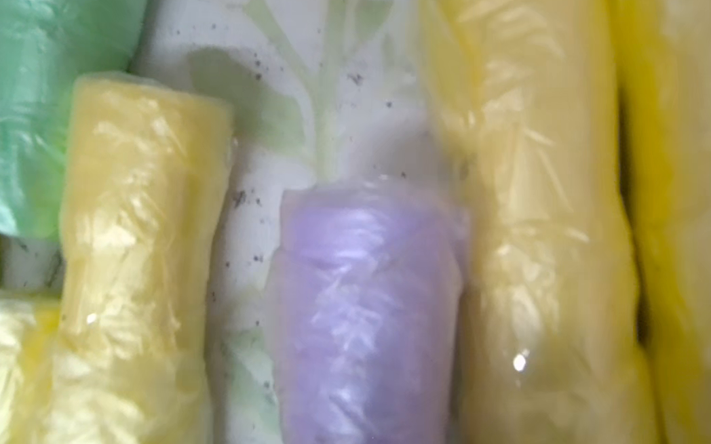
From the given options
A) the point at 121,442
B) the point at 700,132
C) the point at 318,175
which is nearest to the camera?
the point at 700,132

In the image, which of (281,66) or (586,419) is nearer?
(586,419)

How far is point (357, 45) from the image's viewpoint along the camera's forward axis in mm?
126

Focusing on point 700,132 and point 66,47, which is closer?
point 700,132

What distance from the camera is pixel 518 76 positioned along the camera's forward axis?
0.085 meters

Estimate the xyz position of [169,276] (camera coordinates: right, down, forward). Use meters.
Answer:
(-0.045, 0.013, 0.111)

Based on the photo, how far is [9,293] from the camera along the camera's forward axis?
12.1 centimetres

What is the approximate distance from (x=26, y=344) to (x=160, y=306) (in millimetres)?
37

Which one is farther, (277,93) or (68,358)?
(277,93)

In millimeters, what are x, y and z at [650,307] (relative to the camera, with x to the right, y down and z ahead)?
(52, 14, 80)

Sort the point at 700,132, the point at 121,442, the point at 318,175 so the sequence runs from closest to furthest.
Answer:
the point at 700,132, the point at 121,442, the point at 318,175

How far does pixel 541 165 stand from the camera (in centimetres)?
8.4

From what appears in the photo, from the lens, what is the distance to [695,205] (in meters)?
0.073

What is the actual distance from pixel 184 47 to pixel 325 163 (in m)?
0.058

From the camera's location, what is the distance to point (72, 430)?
104 millimetres

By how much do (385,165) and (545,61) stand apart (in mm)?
48

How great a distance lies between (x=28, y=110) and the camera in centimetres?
12.0

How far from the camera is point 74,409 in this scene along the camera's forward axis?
10.5 centimetres

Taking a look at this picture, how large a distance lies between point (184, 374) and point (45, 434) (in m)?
0.032

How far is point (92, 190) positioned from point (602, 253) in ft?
0.367

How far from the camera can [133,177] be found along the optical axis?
4.32 inches

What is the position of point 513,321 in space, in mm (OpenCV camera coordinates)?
(29, 17, 83)

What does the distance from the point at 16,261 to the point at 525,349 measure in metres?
0.162
